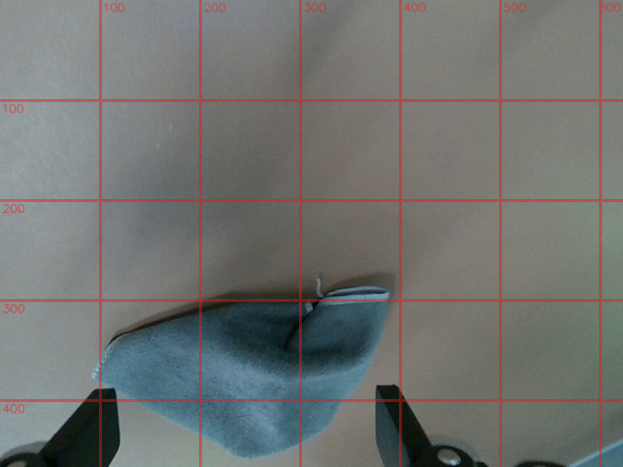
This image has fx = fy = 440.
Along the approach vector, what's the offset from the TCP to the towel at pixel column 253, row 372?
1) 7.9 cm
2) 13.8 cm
2
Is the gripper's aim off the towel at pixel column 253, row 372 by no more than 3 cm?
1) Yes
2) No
2
